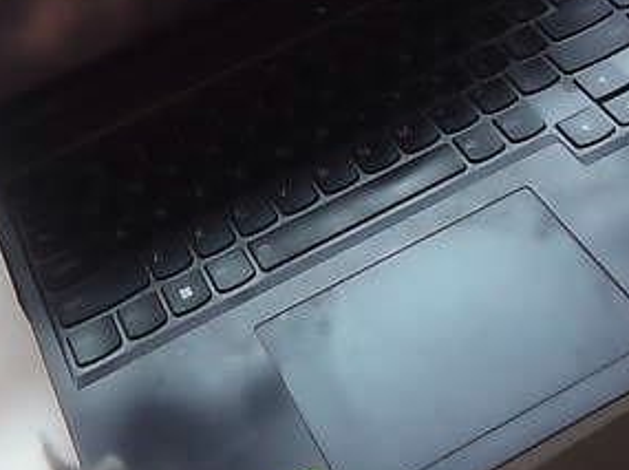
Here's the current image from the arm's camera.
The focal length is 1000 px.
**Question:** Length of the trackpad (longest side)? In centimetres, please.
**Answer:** 11.7 centimetres.

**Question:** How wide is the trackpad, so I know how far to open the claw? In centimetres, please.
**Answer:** 7.1 centimetres.

